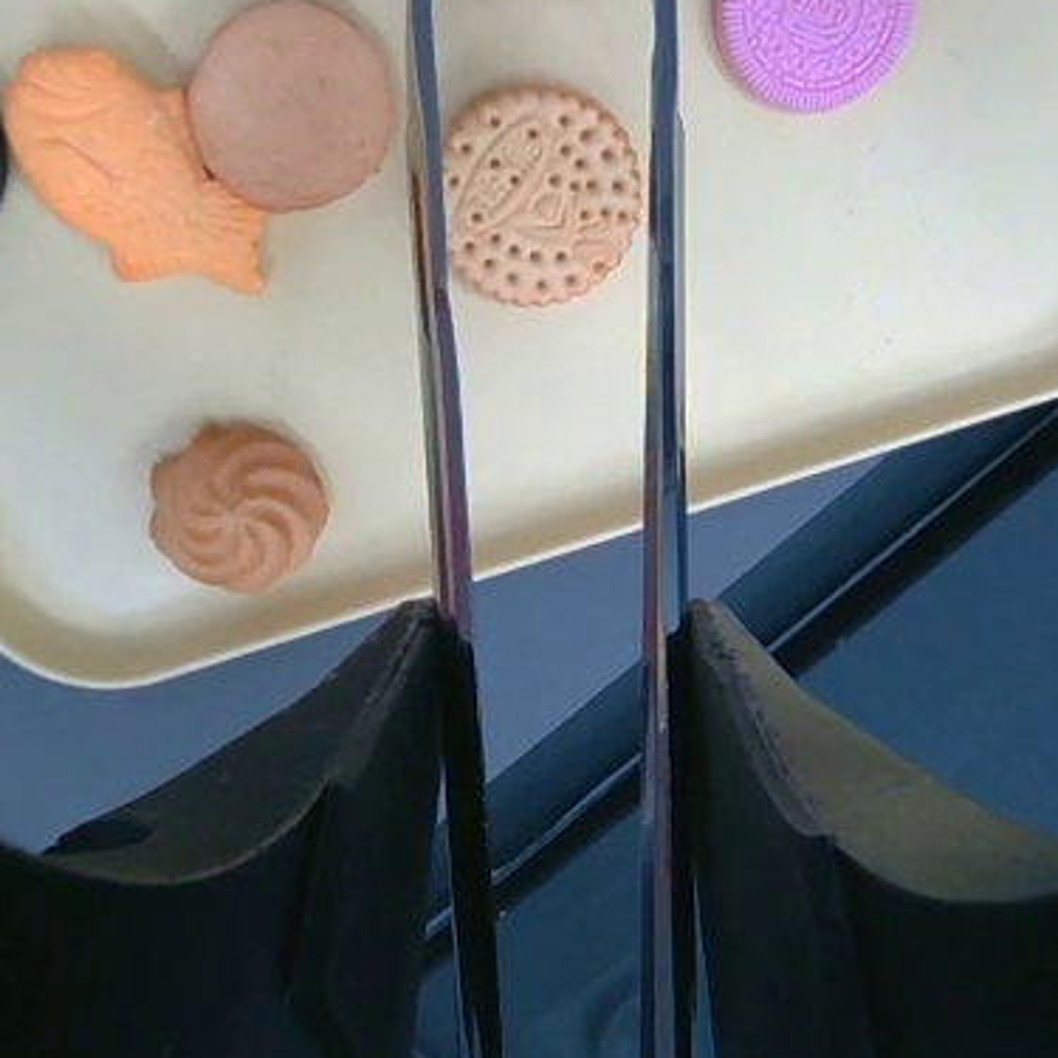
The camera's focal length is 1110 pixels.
Query: If the brown cookie seen at (294, 105) were pushed to the right in the image, would it end up nearer the photo's centre?
Result: yes
Query: Suppose a camera move to centre the brown cookie seen at (294, 105) is too large. Which side of centre will the brown cookie seen at (294, 105) end up on, left or right?
Result: right
Query: In a horizontally flipped, selfie-style version of this photo, is the tray seen at (932, 258) on the left or right?
Result: left
Query: A person stands in front of the camera, facing it. Which of their hands, left or right, is farther from the tray seen at (932, 258)?
Result: right
